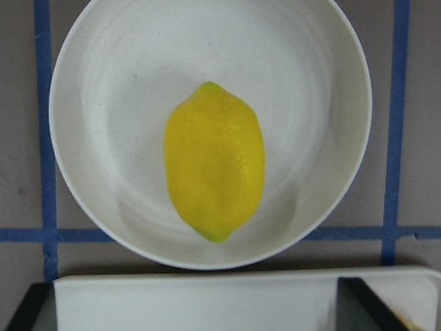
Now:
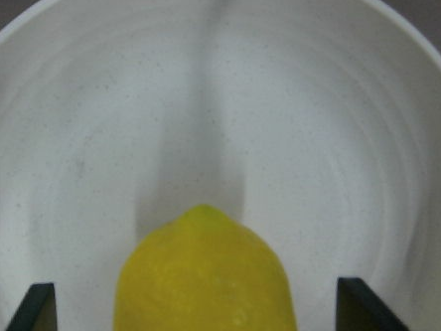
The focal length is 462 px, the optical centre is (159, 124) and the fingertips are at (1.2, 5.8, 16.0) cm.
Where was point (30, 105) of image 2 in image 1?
[105, 43]
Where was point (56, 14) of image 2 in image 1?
out of view
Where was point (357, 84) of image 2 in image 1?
[287, 15]
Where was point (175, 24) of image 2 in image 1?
out of view
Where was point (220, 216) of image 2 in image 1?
[217, 89]
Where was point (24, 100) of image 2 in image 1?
[102, 40]
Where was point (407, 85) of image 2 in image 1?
[314, 12]
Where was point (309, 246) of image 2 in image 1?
[271, 114]
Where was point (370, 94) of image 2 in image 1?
[295, 20]
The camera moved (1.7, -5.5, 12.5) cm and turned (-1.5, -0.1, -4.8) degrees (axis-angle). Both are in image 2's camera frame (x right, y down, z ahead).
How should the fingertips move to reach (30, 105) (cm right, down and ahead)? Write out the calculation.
Match in image 1: (105, 43)
Lens distortion: small
Corrected for the turn = (105, 43) rotated by (1.5, 0.1, 4.8) degrees = (113, 26)
Disparity in x = 113 − 30 = 83 px
Pixels from centre = 113 − 159 = -46 px
Depth = (focal length × move right − pixels from centre × move ahead) / disparity = (462 × 1.7 − (-46) × 12.5) / 83 = (785.4 − (-575)) / 83 = 1360.4 / 83 = 16.4 cm
Right of the camera = (x − centre x) × depth / focal length = (30 − 159) × 16.4 / 462 = -4.6 cm
Down from the camera = (y − centre y) × depth / focal length = (105 − 124) × 16.4 / 462 = -0.7 cm
From the fingertips = (right, down, depth) − fingertips = (-4.6, -0.7, 16.4) − (1.2, 5.8, 16.0) = (-5.8, -6.5, 0.4) cm
Is that point where the fingertips would close? no
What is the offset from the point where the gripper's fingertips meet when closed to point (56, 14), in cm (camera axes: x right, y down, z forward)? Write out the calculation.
Match in image 1: out of view, so can't triangulate
Estimated depth ≈ 14.3 cm
Right of the camera = (x − centre x) × depth / focal length = (56 − 159) × 14.3 / 462 = -3.2 cm
Down from the camera = (y − centre y) × depth / focal length = (14 − 124) × 14.3 / 462 = -3.4 cm
From the fingertips = (right, down, depth) − fingertips = (-3.2, -3.4, 14.3) − (1.2, 5.8, 16.0) = (-4.4, -9.2, -1.7) cm
Is that point where the fingertips would close? no
